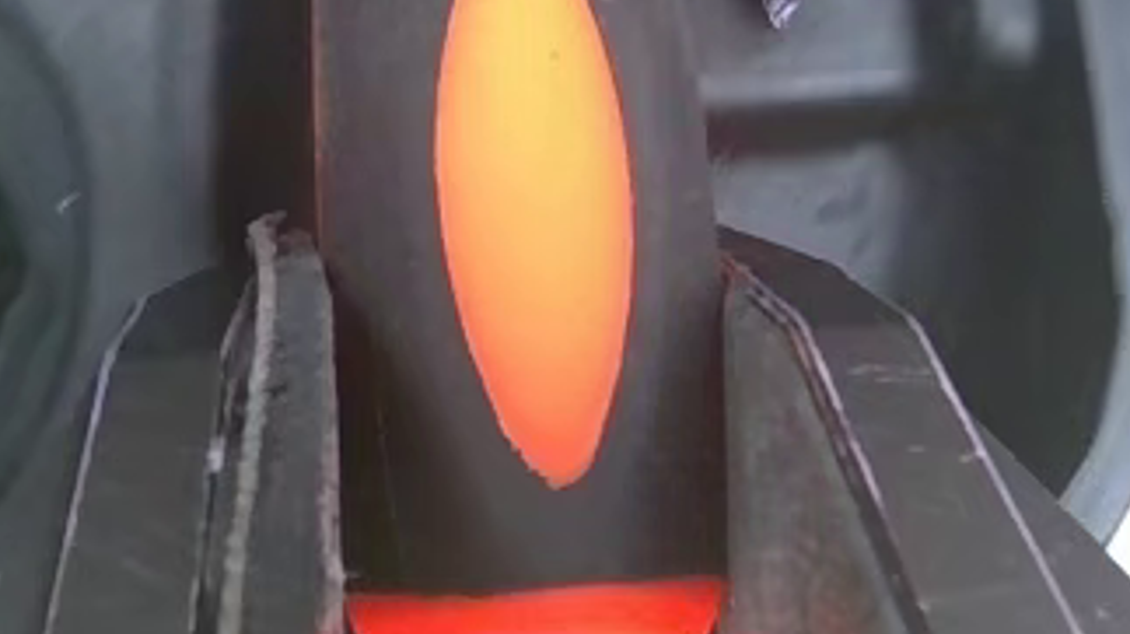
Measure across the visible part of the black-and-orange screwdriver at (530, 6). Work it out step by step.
Actual size ~ 2.3 cm
Edges: (317, 13), (673, 3)
Size in pixels = sqrt((673 - 317)**2 + (13 - 3)**2) = 356 px
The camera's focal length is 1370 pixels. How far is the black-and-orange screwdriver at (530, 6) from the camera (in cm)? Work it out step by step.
Distance = focal length * actual size / size in pixels = 1370 * 2.3 / 356 = 8.9 cm
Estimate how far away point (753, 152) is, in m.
0.121
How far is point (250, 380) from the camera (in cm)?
7.4
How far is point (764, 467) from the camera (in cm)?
7.6
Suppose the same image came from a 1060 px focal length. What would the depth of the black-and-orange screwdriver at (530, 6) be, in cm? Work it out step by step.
Distance = focal length * actual size / size in pixels = 1060 * 2.3 / 356 = 6.8 cm
